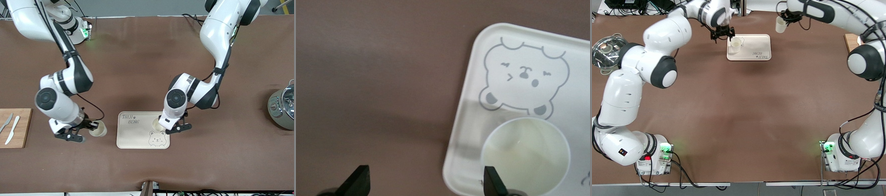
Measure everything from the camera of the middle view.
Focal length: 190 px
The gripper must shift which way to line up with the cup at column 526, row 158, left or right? Right, as far as I can tell.
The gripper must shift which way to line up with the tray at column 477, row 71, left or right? Right, as far as I can tell.
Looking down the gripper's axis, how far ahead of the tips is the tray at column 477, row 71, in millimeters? 85 millimeters ahead.
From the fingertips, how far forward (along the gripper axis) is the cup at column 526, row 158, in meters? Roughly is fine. About 0.07 meters.
